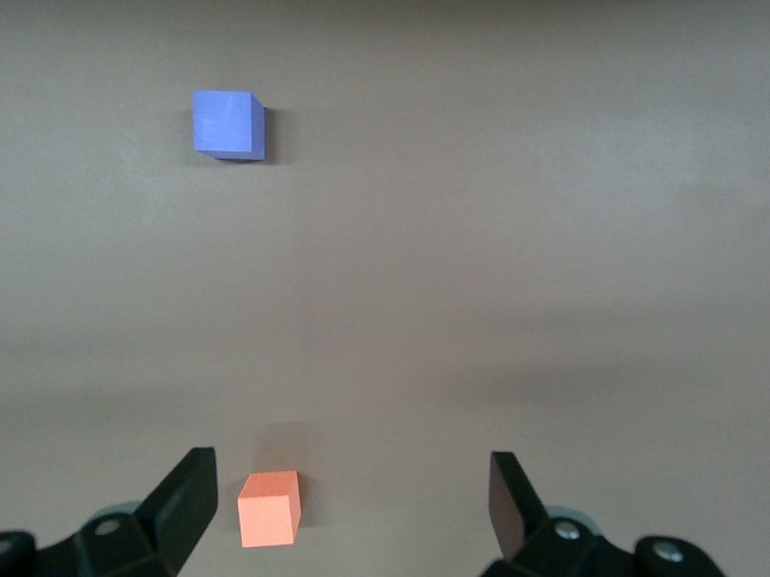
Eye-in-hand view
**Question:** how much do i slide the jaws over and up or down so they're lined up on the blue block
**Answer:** left: 150 mm / up: 199 mm

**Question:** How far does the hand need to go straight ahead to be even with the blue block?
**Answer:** 342 mm

